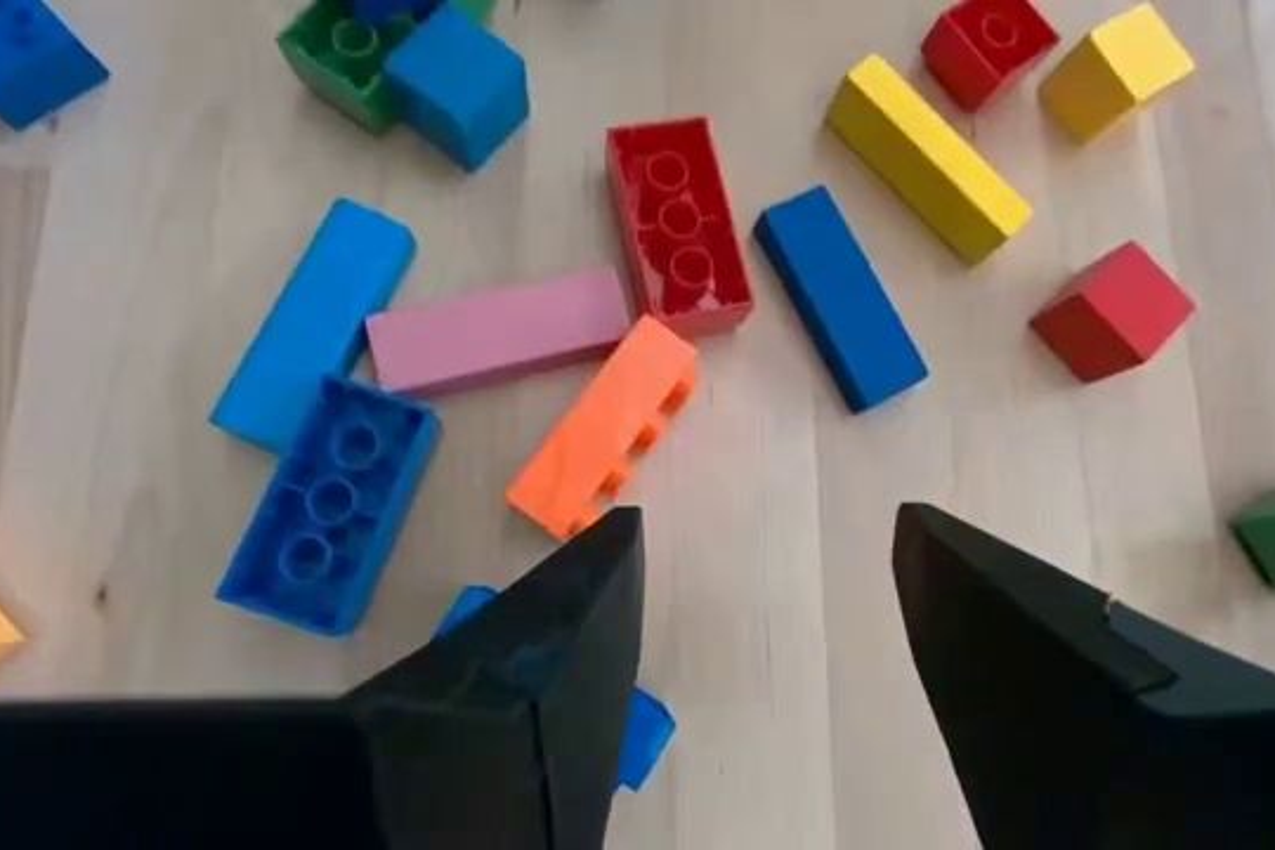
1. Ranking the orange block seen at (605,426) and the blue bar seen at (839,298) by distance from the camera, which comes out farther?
The blue bar
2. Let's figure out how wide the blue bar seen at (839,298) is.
2.8 cm
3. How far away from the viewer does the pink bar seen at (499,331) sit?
22.5 cm
